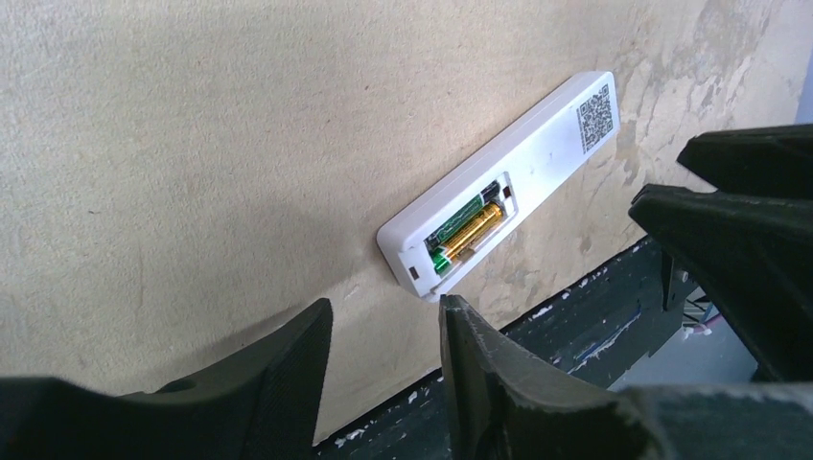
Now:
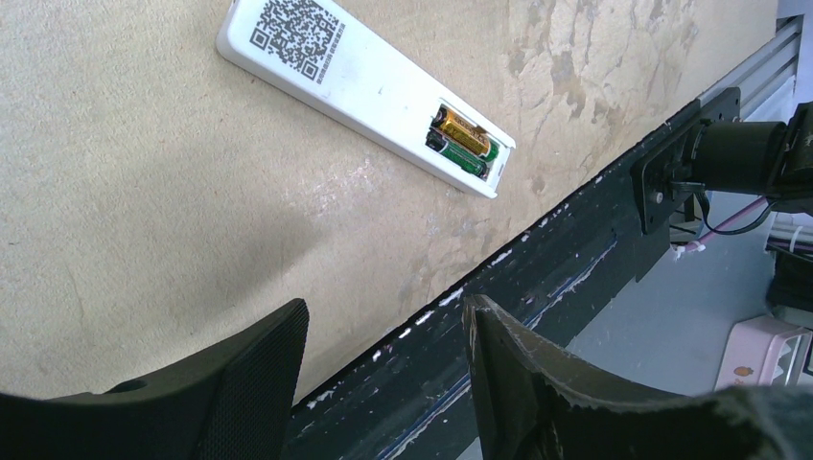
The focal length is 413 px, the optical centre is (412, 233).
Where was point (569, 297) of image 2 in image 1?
[592, 363]
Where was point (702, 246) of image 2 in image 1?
[708, 330]
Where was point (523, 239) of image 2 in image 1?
[564, 296]
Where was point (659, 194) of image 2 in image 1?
[685, 273]
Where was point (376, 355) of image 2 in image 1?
[412, 396]
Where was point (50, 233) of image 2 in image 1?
[133, 207]
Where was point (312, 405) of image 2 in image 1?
[340, 443]
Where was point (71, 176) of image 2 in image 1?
[171, 150]
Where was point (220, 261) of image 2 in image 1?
[290, 269]
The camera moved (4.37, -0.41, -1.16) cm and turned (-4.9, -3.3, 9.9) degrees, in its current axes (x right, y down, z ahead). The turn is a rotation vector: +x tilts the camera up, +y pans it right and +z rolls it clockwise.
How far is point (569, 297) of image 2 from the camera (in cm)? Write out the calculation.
In image 1: (592, 363)
Lens distortion: small
Corrected for the turn = (592, 363) rotated by (4.9, 3.3, -9.9) degrees = (634, 294)
Shift in x = 634 - 569 = 65 px
Pixels from centre = 634 - 412 = 222 px
Depth = (focal length * move right - pixels from centre * move ahead) / shift = (413 * 4.37 - 222 * (-1.16)) / 65 = (1804.81 - (-257.52)) / 65 = 2062.33 / 65 = 31.7 cm
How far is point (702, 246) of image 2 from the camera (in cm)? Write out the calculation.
In image 1: (708, 330)
Lens distortion: small
Corrected for the turn = (708, 330) rotated by (4.9, 3.3, -9.9) degrees = (752, 241)
Shift in x = 752 - 702 = 50 px
Pixels from centre = 752 - 412 = 340 px
Depth = (focal length * move right - pixels from centre * move ahead) / shift = (413 * 4.37 - 340 * (-1.16)) / 50 = (1804.81 - (-394.4)) / 50 = 2199.21 / 50 = 44.0 cm
